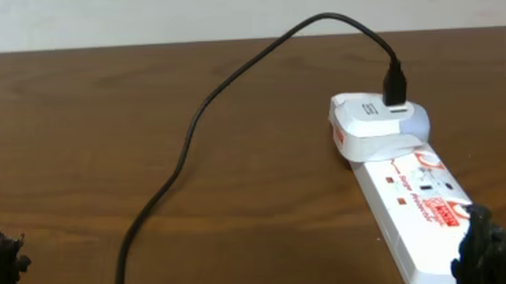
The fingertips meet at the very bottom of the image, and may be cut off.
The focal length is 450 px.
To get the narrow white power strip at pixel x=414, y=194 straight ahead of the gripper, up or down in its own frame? Down
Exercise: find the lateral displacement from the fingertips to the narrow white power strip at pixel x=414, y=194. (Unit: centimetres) Right 13.0 centimeters
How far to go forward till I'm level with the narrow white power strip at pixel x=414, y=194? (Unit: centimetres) 18.5 centimeters
